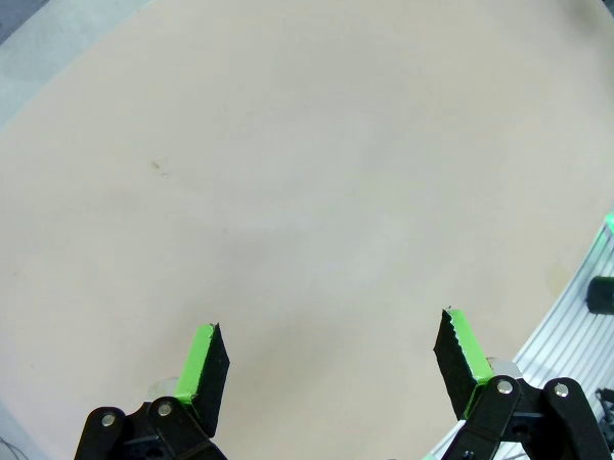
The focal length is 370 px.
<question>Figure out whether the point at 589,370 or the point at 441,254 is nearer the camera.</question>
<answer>the point at 441,254</answer>
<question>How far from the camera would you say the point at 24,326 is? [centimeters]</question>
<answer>30.4 centimetres</answer>
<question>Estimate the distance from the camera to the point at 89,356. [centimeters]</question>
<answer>31.6 centimetres</answer>
